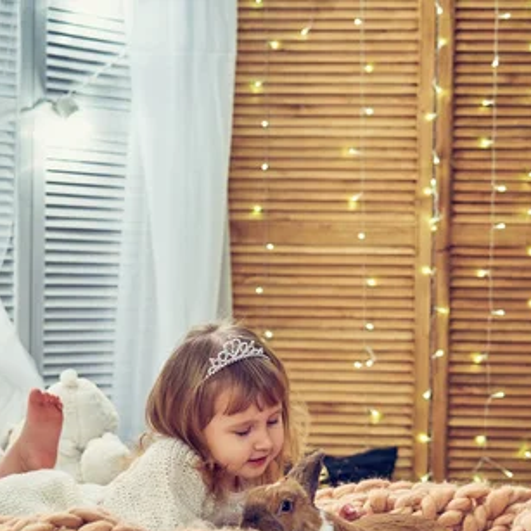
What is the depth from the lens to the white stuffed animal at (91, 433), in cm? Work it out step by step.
Edges: (75, 370), (87, 484)
True span across the view ~ 25.6 cm
Apparent span = sqrt((87 - 75)**2 + (484 - 370)**2) = 115 px
Focal length ~ 1260 px
Distance = focal length * true span / apparent span = 1260 * 25.6 / 115 = 280.5 cm
